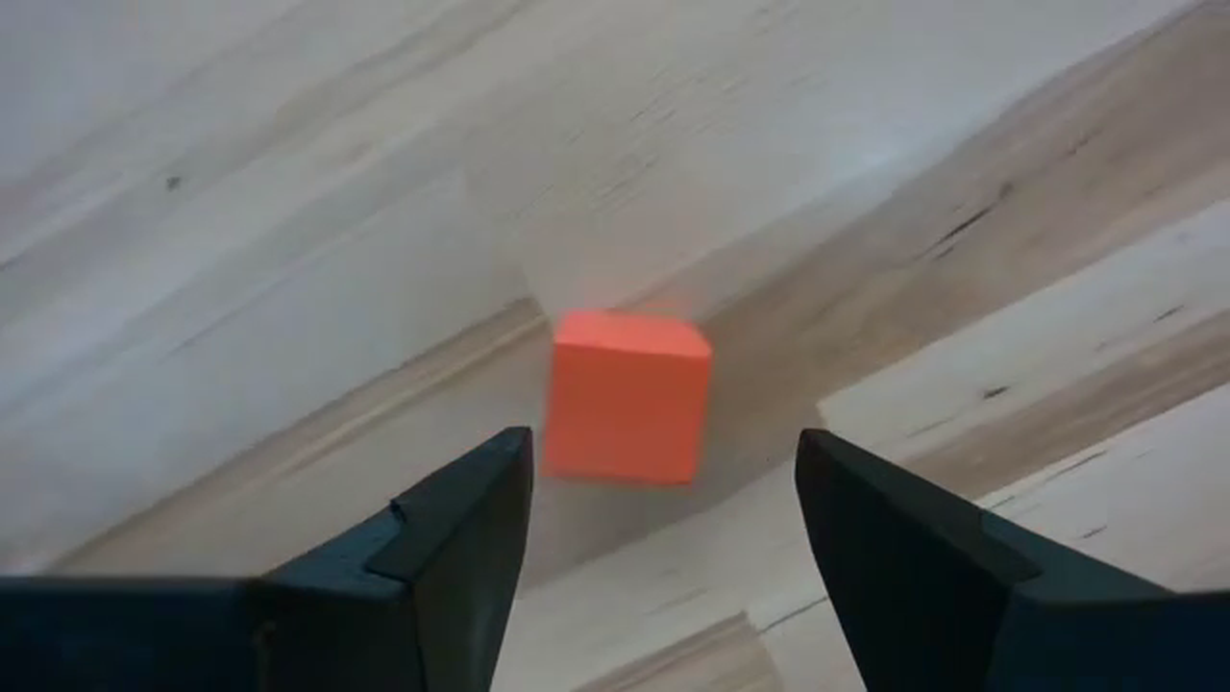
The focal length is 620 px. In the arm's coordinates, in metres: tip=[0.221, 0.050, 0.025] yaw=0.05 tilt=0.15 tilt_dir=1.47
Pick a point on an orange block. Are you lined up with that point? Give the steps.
Orange block: pixel (625, 400)
Going straight down, the gripper lands at: (671, 442)
Offset right in the image ≈ -0.010 m
Offset up in the image ≈ 0.008 m
Image right, in the arm's axes = (cos(yaw), sin(yaw)) = (cos(0.05), sin(0.05)) = (0.999, 0.050)
Image up, in the arm's axes = (-sin(yaw), cos(yaw)) = (-0.050, 0.999)
Move = offset right × image right + offset up × image up = -0.010 × (0.999, 0.050) + 0.008 × (-0.050, 0.999) = (-0.010, 0.007) m
New position = tip + move = (0.221, 0.050) + (-0.010, 0.007) = (0.211, 0.057) m
Distance to move = √((-0.010)² + 0.007²) = 0.012 m
Lined up (within 0.02 m)? 0.012 < 0.02, so yes
